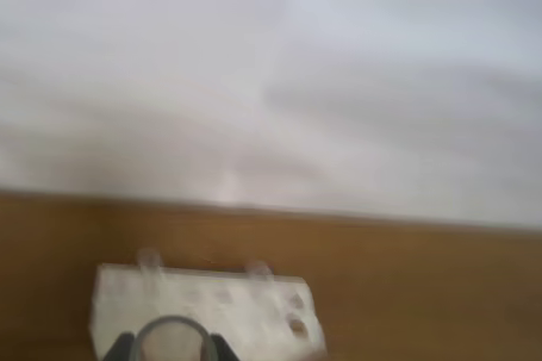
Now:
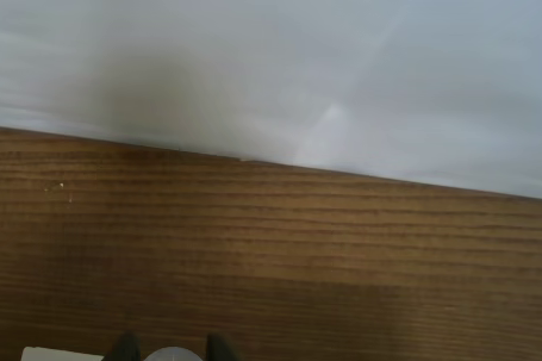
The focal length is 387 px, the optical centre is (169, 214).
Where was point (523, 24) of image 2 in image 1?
[298, 139]
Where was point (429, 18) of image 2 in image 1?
[259, 137]
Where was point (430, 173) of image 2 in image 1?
[293, 205]
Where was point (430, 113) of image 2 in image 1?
[279, 175]
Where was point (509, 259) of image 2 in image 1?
[337, 249]
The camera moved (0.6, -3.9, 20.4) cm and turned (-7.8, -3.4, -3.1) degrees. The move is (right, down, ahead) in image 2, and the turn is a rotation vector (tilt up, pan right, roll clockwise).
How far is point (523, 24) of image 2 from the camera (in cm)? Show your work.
In image 1: (298, 139)
Lens distortion: small
With the camera's turn undone = (298, 139) rotated by (7.8, 3.4, 3.1) degrees = (335, 88)
Shift in x = 335 - 523 = -188 px
Pixels from centre = 335 - 169 = 166 px
Depth = (focal length * move right - pixels from centre * move ahead) / shift = (387 * 0.6 - 166 * 20.4) / (-188) = (232.2 - 3386.4) / (-188) = -3154.2 / (-188) = 16.8 cm
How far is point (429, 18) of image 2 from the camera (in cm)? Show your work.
In image 1: (259, 137)
Lens distortion: small
With the camera's turn undone = (259, 137) rotated by (7.8, 3.4, 3.1) degrees = (293, 85)
Shift in x = 293 - 429 = -136 px
Pixels from centre = 293 - 169 = 124 px
Depth = (focal length * move right - pixels from centre * move ahead) / shift = (387 * 0.6 - 124 * 20.4) / (-136) = (232.2 - 2529.6) / (-136) = -2297.4 / (-136) = 16.9 cm
